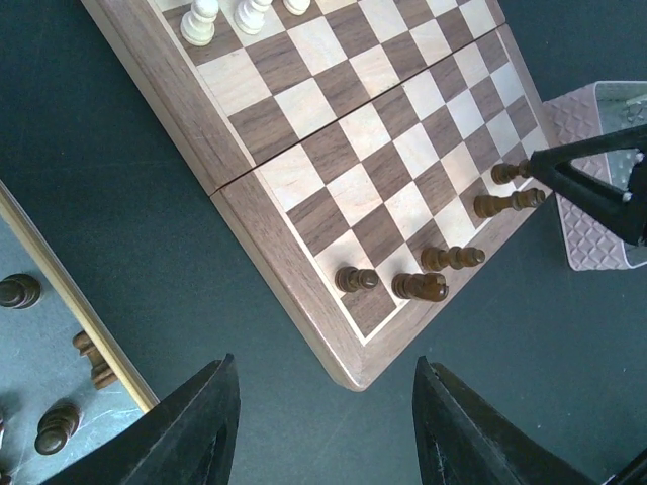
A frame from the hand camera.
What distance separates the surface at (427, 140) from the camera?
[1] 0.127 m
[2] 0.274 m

2

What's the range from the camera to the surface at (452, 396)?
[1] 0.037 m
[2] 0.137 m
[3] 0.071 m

3

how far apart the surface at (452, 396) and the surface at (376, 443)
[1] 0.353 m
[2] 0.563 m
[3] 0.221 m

3

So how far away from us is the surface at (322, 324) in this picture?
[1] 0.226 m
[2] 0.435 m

1

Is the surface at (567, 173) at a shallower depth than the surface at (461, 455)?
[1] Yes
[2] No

2

